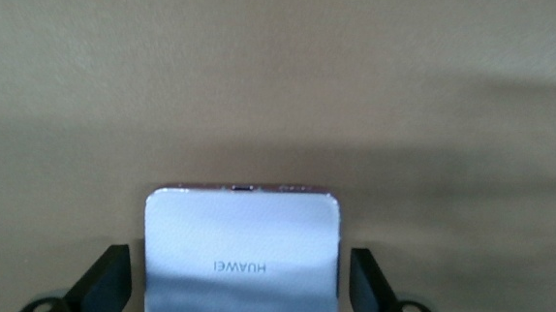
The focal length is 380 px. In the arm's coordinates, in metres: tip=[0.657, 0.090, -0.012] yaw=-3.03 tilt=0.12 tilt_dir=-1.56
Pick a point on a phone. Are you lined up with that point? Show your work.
Phone: pixel (239, 221)
Where the gripper would land: (244, 257)
Gap right in the picture ≈ 0.000 m
Gap up in the picture ≈ 0.022 m
Picture right, in the arm's axes = (cos(yaw), sin(yaw)) = (cos(-3.03), sin(-3.03)) = (-0.994, -0.111)
Picture up, in the arm's axes = (-sin(yaw), cos(yaw)) = (0.111, -0.994)
Move = gap right × picture right + gap up × picture up = 0.000 × (-0.994, -0.111) + 0.022 × (0.111, -0.994) = (0.002, -0.022) m
Goal = tip + move = (0.657, 0.090) + (0.002, -0.022) = (0.659, 0.068) m
Length of the move = √(0.002² + (-0.022)²) = 0.022 m
Lined up (within 0.02 m)? 0.022 ≥ 0.02, so no
